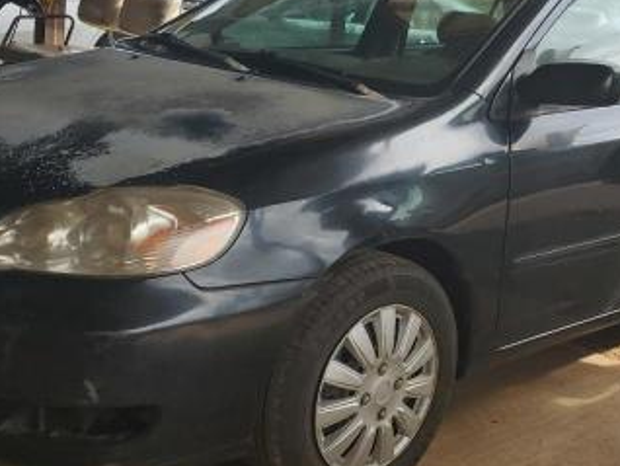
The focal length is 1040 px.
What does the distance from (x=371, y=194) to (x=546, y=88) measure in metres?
0.74

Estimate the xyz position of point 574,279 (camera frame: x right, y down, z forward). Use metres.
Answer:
(0.87, 0.15, 3.37)

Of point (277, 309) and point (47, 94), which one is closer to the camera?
point (277, 309)

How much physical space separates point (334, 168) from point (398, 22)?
115 cm

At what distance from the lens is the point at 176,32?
3.93 meters

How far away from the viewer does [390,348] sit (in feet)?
9.28

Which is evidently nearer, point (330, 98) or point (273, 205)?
point (273, 205)

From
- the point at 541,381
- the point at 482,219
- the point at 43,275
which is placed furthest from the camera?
the point at 541,381

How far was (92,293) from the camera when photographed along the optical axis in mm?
2357

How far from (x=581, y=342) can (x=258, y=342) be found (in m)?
2.30

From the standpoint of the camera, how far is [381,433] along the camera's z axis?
114 inches

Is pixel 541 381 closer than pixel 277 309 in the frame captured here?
No

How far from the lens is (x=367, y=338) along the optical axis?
9.05 feet

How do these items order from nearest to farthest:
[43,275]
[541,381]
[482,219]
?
[43,275] < [482,219] < [541,381]

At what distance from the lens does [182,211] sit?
247 centimetres

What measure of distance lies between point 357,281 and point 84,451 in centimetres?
79

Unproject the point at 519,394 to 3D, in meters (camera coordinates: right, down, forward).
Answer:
(0.77, 0.60, 3.80)

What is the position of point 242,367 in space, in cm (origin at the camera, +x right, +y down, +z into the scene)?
(-16, 32, 250)

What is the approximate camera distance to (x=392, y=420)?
291 cm

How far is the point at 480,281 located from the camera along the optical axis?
3.05 metres

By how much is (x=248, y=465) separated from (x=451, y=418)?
3.23 ft

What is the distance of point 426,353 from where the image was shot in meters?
2.94

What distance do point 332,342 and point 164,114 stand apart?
80cm
